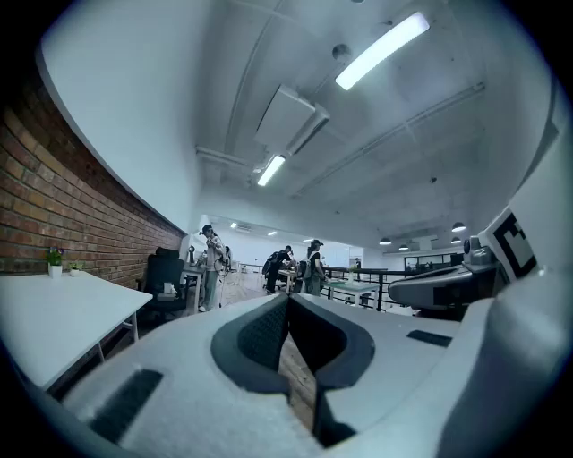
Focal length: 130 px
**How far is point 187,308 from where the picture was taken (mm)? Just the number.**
1845

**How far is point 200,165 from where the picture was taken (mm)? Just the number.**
2525

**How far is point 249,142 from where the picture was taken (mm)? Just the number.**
2408

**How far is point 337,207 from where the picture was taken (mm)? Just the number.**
5175

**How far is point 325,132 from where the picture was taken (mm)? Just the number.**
2187

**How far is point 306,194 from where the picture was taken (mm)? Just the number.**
4500

